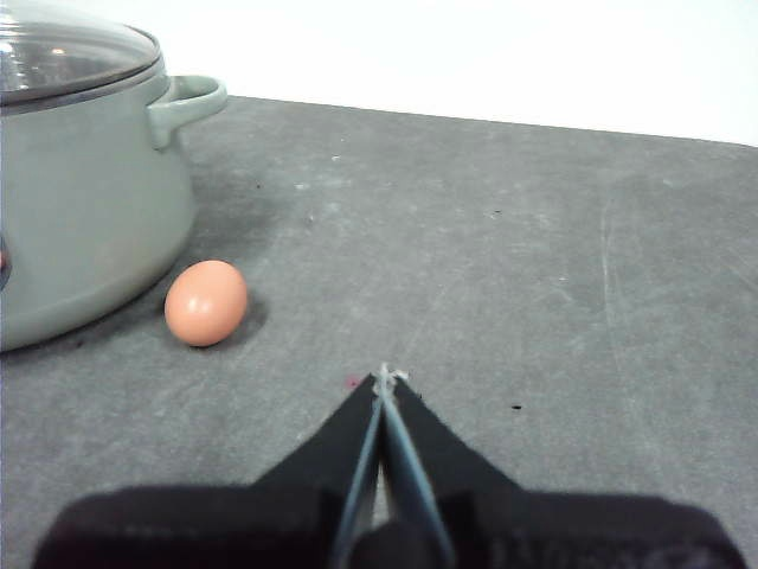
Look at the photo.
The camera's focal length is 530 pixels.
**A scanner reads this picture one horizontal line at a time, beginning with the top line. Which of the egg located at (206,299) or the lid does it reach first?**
The lid.

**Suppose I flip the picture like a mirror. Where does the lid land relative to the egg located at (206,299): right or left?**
Right.

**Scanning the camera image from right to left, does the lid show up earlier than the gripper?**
No.

